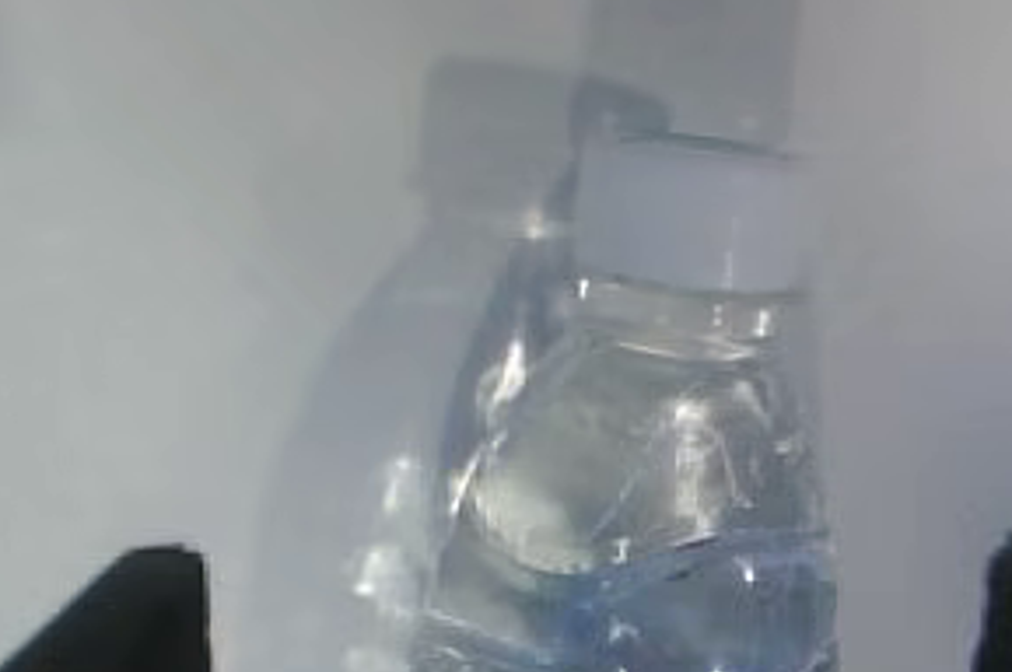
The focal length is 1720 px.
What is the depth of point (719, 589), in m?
0.225
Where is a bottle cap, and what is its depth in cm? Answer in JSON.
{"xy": [677, 211], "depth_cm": 22.0}
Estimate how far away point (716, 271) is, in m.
0.221
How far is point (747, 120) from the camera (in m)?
0.261
